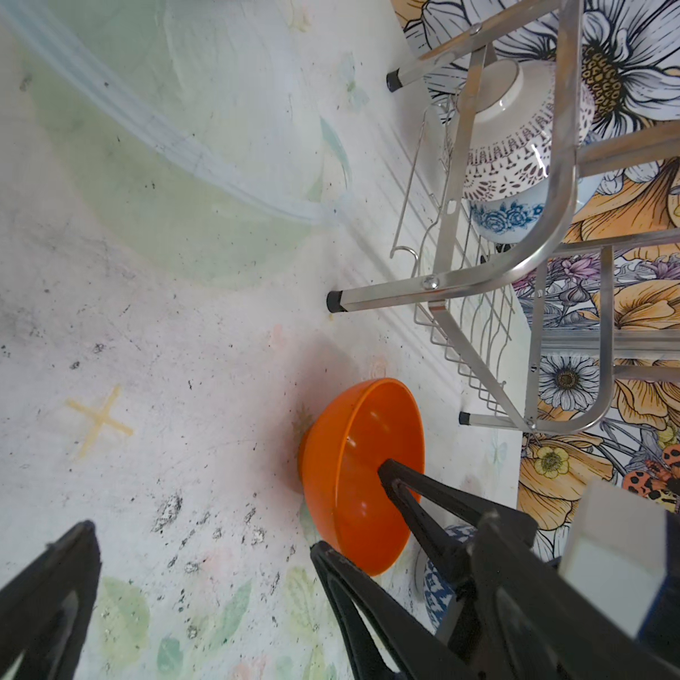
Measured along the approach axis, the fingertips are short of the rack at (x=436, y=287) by 15.8 cm.
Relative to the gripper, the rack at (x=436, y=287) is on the right.
